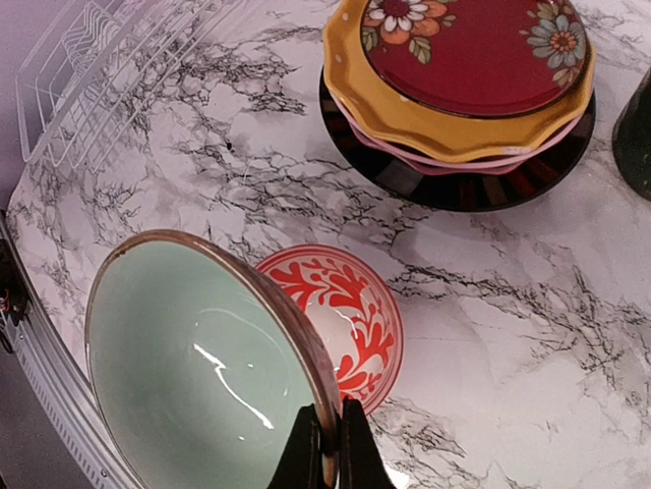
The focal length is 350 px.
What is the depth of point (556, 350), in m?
0.198
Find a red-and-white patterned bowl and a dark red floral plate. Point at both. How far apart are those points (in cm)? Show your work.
Red-and-white patterned bowl: at (344, 297), depth ≈ 24.0 cm
Dark red floral plate: at (486, 58), depth ≈ 19.0 cm
Offset across the image ≈ 18.3 cm
Depth offset = 24.0 − 19.0 = 5.0 cm
Total distance = √(offset across the image² + depth offset²) = √(18.3² + 5.0²) = 19.0 cm
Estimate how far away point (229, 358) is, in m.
0.141
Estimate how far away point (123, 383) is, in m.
0.133
